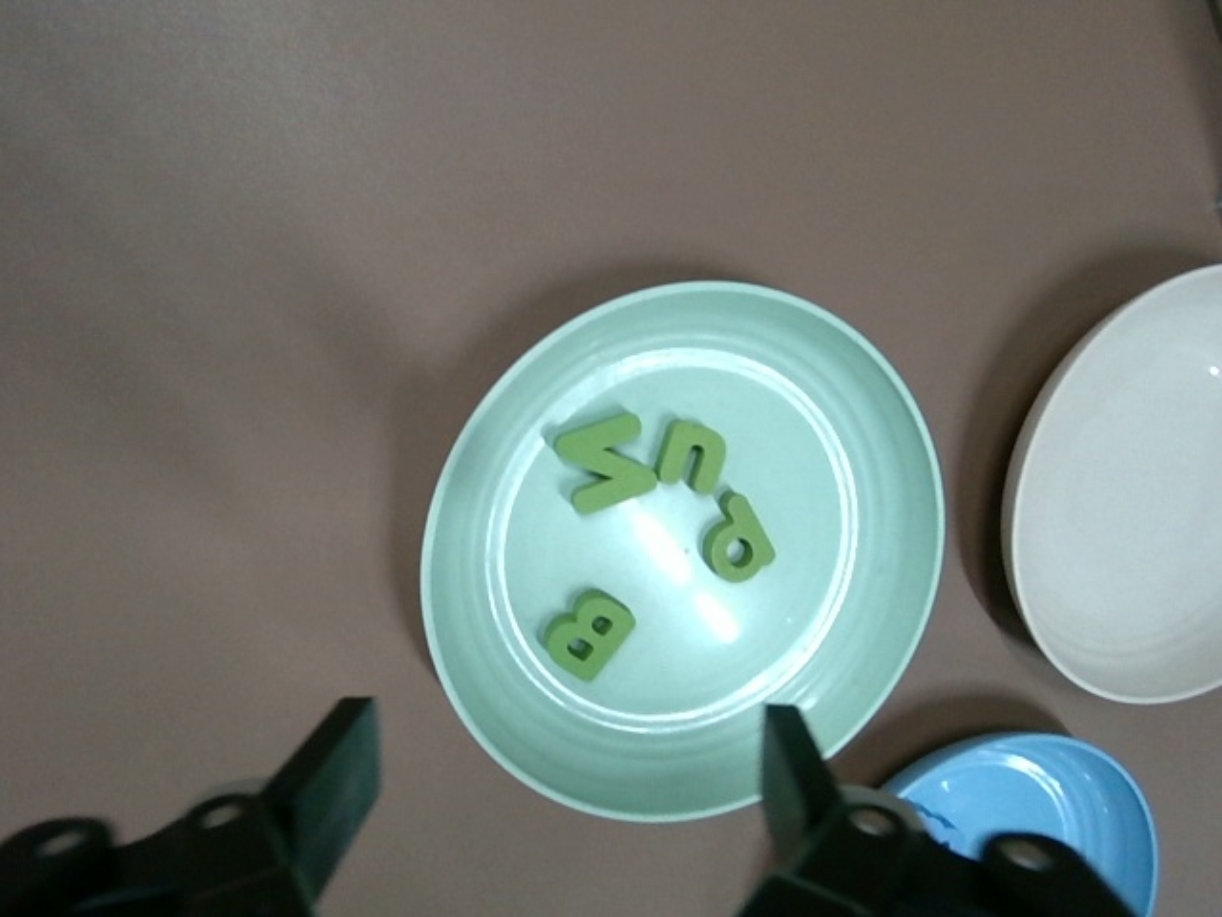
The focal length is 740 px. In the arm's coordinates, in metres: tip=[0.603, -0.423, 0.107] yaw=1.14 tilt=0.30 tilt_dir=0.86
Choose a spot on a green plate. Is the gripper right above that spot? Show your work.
Green plate: pixel (457, 575)
Spot straight below the gripper: (504, 596)
Offset right in the picture ~ -0.017 m
Offset up in the picture ~ 0.012 m
Picture right, in the arm's axes = (cos(yaw), sin(yaw)) = (cos(1.14), sin(1.14)) = (0.418, 0.909)
Picture up, in the arm's axes = (-sin(yaw), cos(yaw)) = (-0.909, 0.418)
Move = offset right * picture right + offset up * picture up = -0.017 * (0.418, 0.909) + 0.012 * (-0.909, 0.418) = (-0.018, -0.010) m
Target = tip + move = (0.603, -0.423) + (-0.018, -0.010) = (0.585, -0.433) m
Length of the move = sqrt((-0.018)**2 + (-0.010)**2) = 0.021 m
Lined up (within 0.02 m)? 0.021 >= 0.02, so no
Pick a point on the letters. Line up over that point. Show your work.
Letters: pixel (592, 637)
Spot straight below the gripper: (504, 596)
Offset right in the picture ~ 0.031 m
Offset up in the picture ~ -0.018 m
Picture right, in the arm's axes = (cos(yaw), sin(yaw)) = (cos(1.14), sin(1.14)) = (0.418, 0.909)
Picture up, in the arm's axes = (-sin(yaw), cos(yaw)) = (-0.909, 0.418)
Move = offset right * picture right + offset up * picture up = 0.031 * (0.418, 0.909) + (-0.018) * (-0.909, 0.418) = (0.029, 0.021) m
Target = tip + move = (0.603, -0.423) + (0.029, 0.021) = (0.632, -0.402) m
Length of the move = sqrt(0.029**2 + 0.021**2) = 0.036 m
Lined up before the move (within 0.02 m)? 0.036 >= 0.02, so no
